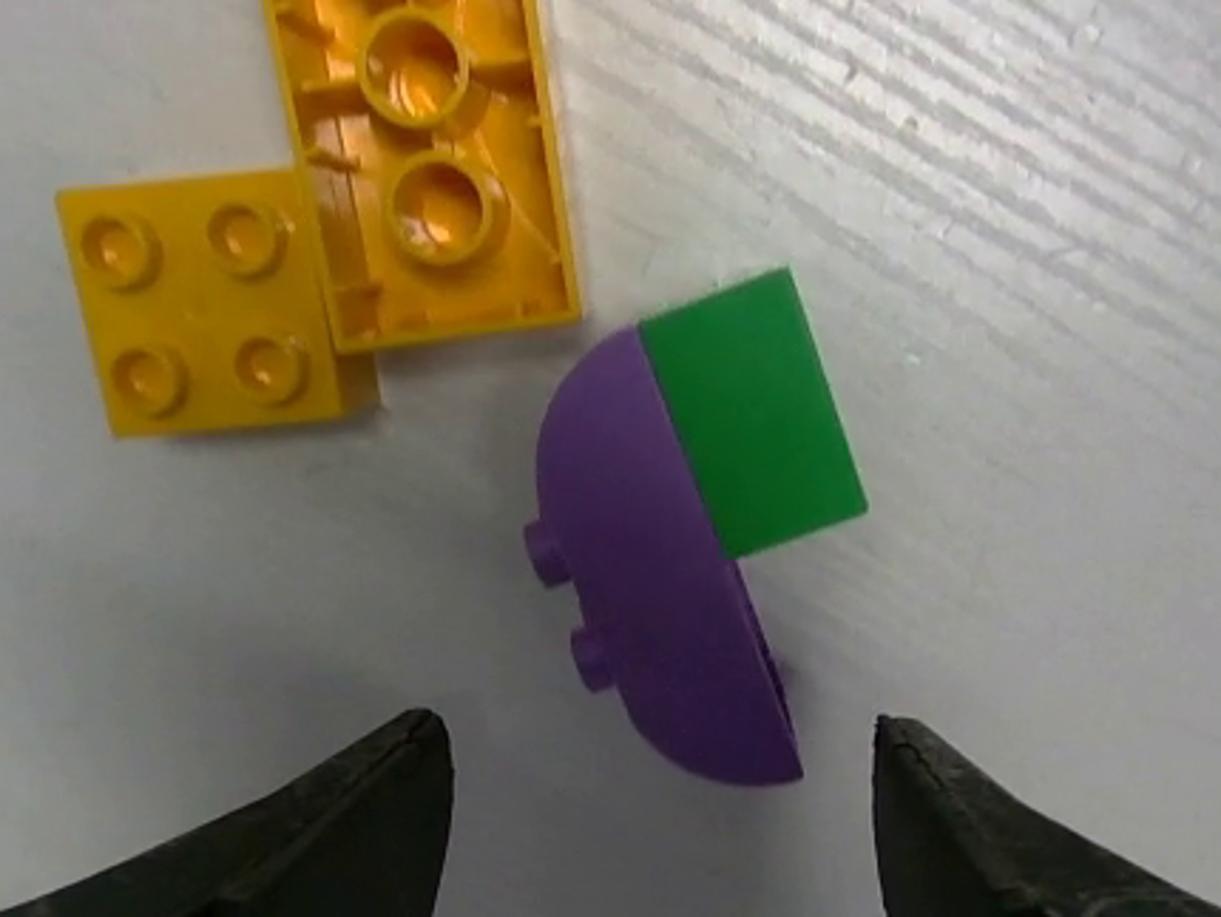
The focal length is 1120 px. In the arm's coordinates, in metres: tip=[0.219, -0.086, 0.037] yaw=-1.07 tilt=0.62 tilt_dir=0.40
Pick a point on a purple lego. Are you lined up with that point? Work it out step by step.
Purple lego: at (671, 634)
Going straight down, the gripper lands at: (657, 740)
Offset right in the image ≈ 0.001 m
Offset up in the image ≈ 0.015 m
Image right, in the arm's axes = (cos(yaw), sin(yaw)) = (cos(-1.07), sin(-1.07)) = (0.480, -0.877)
Image up, in the arm's axes = (-sin(yaw), cos(yaw)) = (0.877, 0.480)
Move = offset right · image right + offset up · image up = 0.001 · (0.480, -0.877) + 0.015 · (0.877, 0.480) = (0.014, 0.006) m
Target = tip + move = (0.219, -0.086) + (0.014, 0.006) = (0.233, -0.080) m
Length of the move = √(0.014² + 0.006²) = 0.015 m
Lined up (within 0.02 m)? 0.015 < 0.02, so yes
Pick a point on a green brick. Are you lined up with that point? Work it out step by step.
Green brick: at (734, 356)
Going straight down, the gripper lands at: (657, 740)
Offset right in the image ≈ 0.009 m
Offset up in the image ≈ 0.051 m
Image right, in the arm's axes = (cos(yaw), sin(yaw)) = (cos(-1.07), sin(-1.07)) = (0.480, -0.877)
Image up, in the arm's axes = (-sin(yaw), cos(yaw)) = (0.877, 0.480)
Move = offset right · image right + offset up · image up = 0.009 · (0.480, -0.877) + 0.051 · (0.877, 0.480) = (0.049, 0.017) m
Target = tip + move = (0.219, -0.086) + (0.049, 0.017) = (0.268, -0.069) m
Length of the move = √(0.049² + 0.017²) = 0.052 m
Lined up (within 0.02 m)? 0.052 ≥ 0.02, so no
